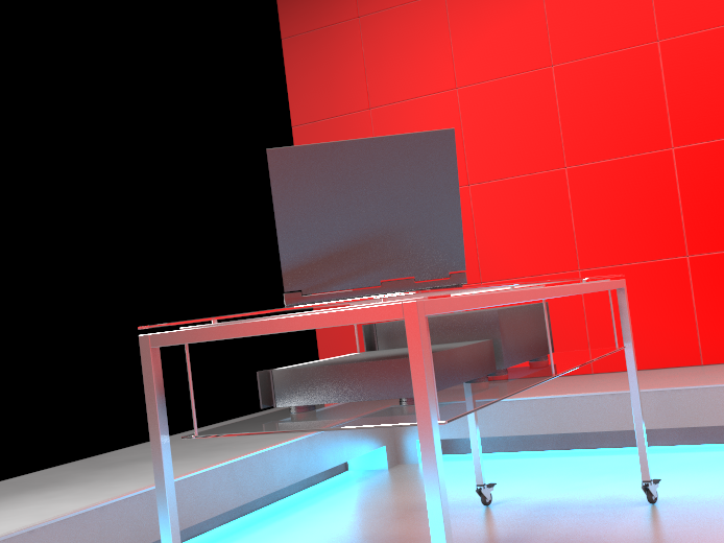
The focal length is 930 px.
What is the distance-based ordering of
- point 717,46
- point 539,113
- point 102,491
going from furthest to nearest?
point 539,113, point 717,46, point 102,491

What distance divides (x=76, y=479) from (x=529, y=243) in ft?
8.20

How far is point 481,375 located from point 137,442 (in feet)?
6.96

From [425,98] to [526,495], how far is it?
2.38m

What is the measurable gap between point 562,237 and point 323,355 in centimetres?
148

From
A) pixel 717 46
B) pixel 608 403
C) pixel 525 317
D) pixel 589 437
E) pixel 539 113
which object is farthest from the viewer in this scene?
pixel 539 113

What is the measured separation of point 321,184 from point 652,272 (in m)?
3.00

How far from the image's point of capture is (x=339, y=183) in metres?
1.66

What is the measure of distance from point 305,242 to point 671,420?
230 cm

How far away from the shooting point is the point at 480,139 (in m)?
4.67

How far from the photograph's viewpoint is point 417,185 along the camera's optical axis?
5.48 ft

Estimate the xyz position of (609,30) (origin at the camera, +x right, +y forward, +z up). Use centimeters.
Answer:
(117, 437, 113)

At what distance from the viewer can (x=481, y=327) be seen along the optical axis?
2214mm

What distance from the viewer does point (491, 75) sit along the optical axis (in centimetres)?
464

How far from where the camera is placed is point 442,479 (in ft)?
4.62

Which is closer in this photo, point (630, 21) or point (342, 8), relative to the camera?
point (630, 21)

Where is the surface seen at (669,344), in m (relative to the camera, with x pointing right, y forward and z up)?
(1.41, 4.26, -0.33)

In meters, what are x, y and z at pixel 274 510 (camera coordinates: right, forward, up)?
(-0.32, 3.35, -0.86)

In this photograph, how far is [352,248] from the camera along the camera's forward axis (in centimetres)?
168

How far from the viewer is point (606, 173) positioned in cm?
439

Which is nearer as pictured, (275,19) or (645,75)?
(645,75)

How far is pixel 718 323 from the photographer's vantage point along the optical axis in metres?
4.17

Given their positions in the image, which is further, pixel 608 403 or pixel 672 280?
pixel 672 280
